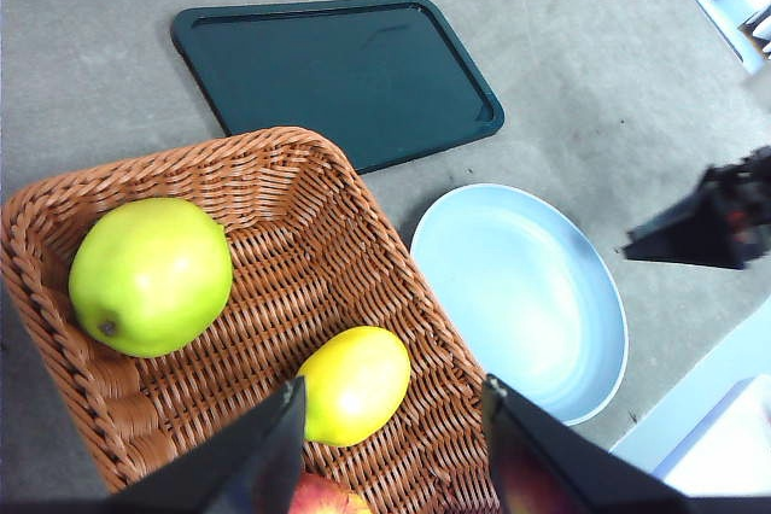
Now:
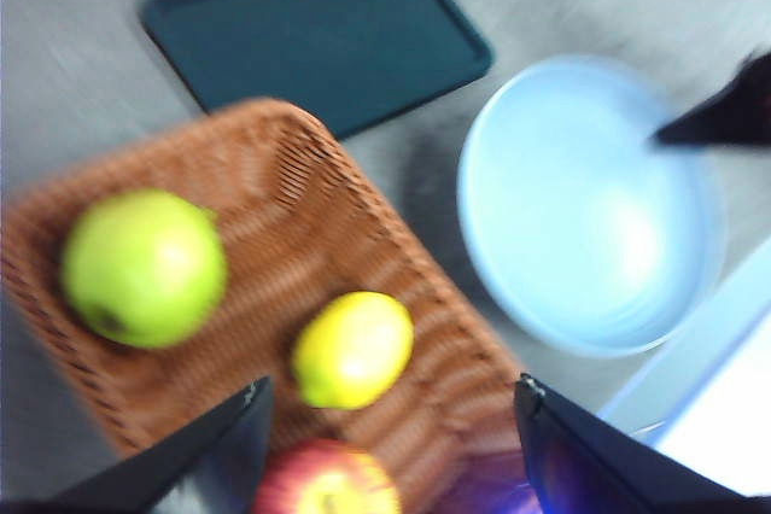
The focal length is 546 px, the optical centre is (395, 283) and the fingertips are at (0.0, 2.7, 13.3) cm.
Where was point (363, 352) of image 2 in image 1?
[365, 387]
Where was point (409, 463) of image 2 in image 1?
[392, 511]
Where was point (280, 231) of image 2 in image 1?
[287, 255]
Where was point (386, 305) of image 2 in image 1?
[390, 342]
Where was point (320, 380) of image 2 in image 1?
[316, 412]
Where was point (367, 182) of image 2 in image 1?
[384, 218]
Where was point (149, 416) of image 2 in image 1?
[129, 429]
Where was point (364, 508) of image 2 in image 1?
out of view
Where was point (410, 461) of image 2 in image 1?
[395, 508]
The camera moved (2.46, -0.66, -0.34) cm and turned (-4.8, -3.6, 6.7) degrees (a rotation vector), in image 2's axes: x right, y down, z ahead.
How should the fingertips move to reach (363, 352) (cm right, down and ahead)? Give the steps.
Same point in image 1: (365, 387)
Lens distortion: small
With the camera's turn undone = (365, 387) rotated by (4.8, 3.6, -6.7) degrees = (409, 341)
Parallax in x = 409 - 363 = 46 px
Pixels from centre = 409 - 395 = 14 px
Depth = (focal length · move right - pixels from centre · move ahead) / parallax = (546 · 2.46 - 14 · (-0.34)) / 46 = (1343.16 - (-4.76)) / 46 = 1347.92 / 46 = 29.3 cm
Right of the camera = (x - centre x) · depth / focal length = (363 - 395) · 29.3 / 546 = -1.7 cm
Down from the camera = (y - centre y) · depth / focal length = (352 - 283) · 29.3 / 546 = 3.7 cm
From the fingertips = (right, down, depth) - fingertips = (-1.7, 3.7, 29.3) - (0.0, 2.7, 13.3) = (-1.7, 1.0, 16.0) cm
Would the fingertips close on that exact spot? no
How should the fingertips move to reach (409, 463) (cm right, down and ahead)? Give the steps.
Same point in image 1: (392, 511)
Lens distortion: small
With the camera's turn undone = (392, 511) rotated by (4.8, 3.6, -6.7) degrees = (449, 457)
Parallax in x = 449 - 409 = 40 px
Pixels from centre = 449 - 395 = 54 px
Depth = (focal length · move right - pixels from centre · move ahead) / parallax = (546 · 2.46 - 54 · (-0.34)) / 40 = (1343.16 - (-18.36)) / 40 = 1361.52 / 40 = 34.0 cm
Right of the camera = (x - centre x) · depth / focal length = (409 - 395) · 34.0 / 546 = 0.9 cm
Down from the camera = (y - centre y) · depth / focal length = (463 - 283) · 34.0 / 546 = 11.2 cm
From the fingertips = (right, down, depth) - fingertips = (0.9, 11.2, 34.0) - (0.0, 2.7, 13.3) = (0.9, 8.5, 20.7) cm
Would the fingertips close on that exact spot? no
